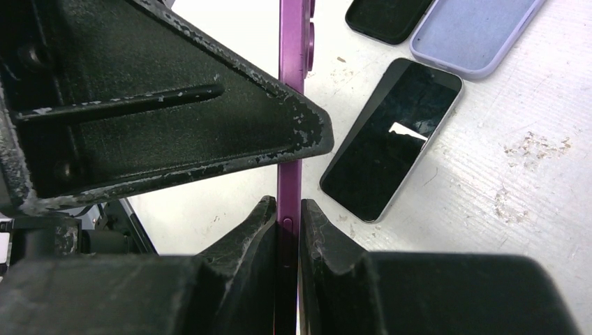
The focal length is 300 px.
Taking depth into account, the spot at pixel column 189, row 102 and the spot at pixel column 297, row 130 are 31 mm apart.
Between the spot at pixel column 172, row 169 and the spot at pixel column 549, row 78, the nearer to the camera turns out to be the spot at pixel column 172, row 169.
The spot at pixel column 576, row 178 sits 203 mm from the camera.
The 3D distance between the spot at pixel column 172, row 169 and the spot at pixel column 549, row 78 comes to 270 mm.
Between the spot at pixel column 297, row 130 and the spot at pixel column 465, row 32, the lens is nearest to the spot at pixel column 297, row 130.
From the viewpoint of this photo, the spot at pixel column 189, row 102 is 85 mm away.
